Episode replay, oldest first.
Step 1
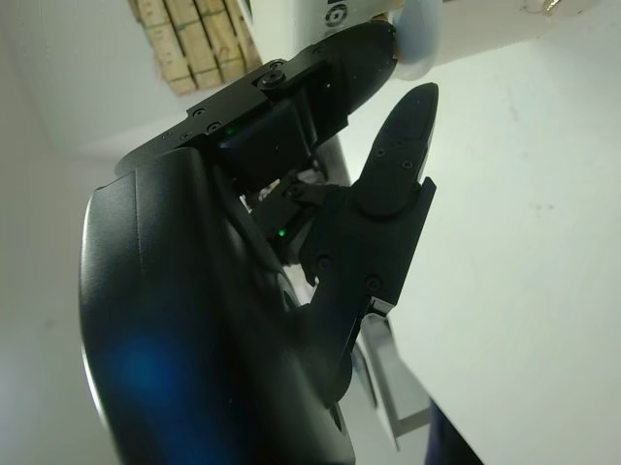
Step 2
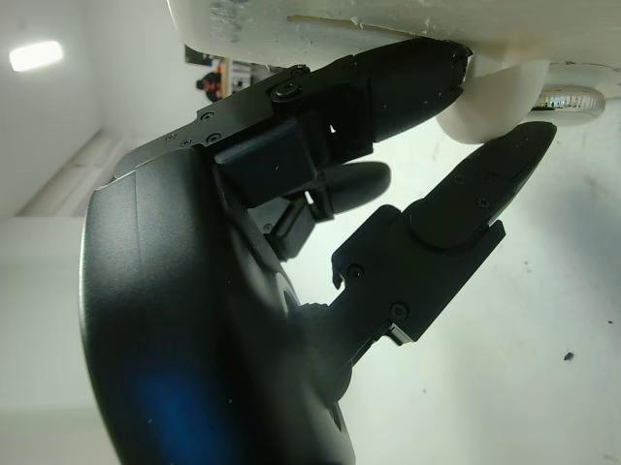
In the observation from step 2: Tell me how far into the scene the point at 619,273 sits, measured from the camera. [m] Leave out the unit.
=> 0.11
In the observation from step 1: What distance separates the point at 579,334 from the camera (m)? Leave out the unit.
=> 0.23
